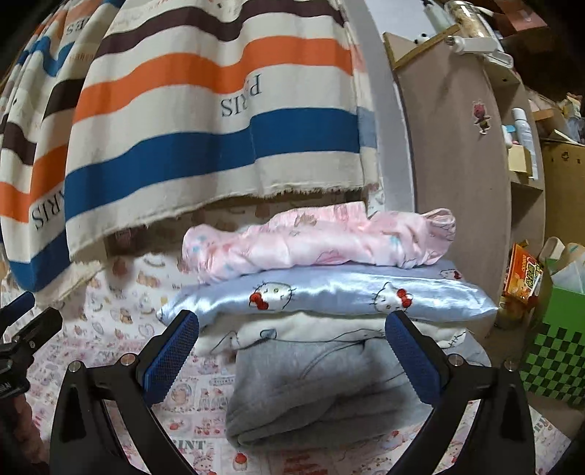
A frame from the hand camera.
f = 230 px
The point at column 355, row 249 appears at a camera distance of 167 mm.
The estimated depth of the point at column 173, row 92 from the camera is 224 mm.
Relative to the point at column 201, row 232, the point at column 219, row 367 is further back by 35 mm.
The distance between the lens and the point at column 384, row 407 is 152 mm.
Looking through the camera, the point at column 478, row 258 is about 250 mm away.
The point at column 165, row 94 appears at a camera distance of 218 mm.
